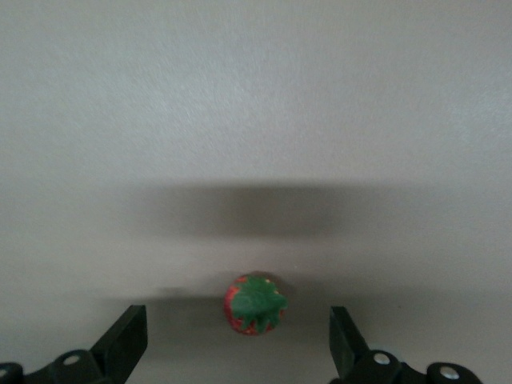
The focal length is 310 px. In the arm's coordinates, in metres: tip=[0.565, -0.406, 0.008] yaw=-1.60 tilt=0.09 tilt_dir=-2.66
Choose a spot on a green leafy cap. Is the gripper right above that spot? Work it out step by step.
Green leafy cap: pixel (254, 305)
Going straight down, the gripper lands at: (239, 312)
Gap right in the picture ≈ 0.009 m
Gap up in the picture ≈ 0.010 m
Picture right, in the arm's axes = (cos(yaw), sin(yaw)) = (cos(-1.60), sin(-1.60)) = (-0.029, -1.000)
Picture up, in the arm's axes = (-sin(yaw), cos(yaw)) = (1.000, -0.029)
Move = gap right × picture right + gap up × picture up = 0.009 × (-0.029, -1.000) + 0.010 × (1.000, -0.029) = (0.010, -0.009) m
Goal = tip + move = (0.565, -0.406) + (0.010, -0.009) = (0.575, -0.415) m
Length of the move = √(0.010² + (-0.009)²) = 0.013 m
Lined up (within 0.02 m)? 0.013 < 0.02, so yes
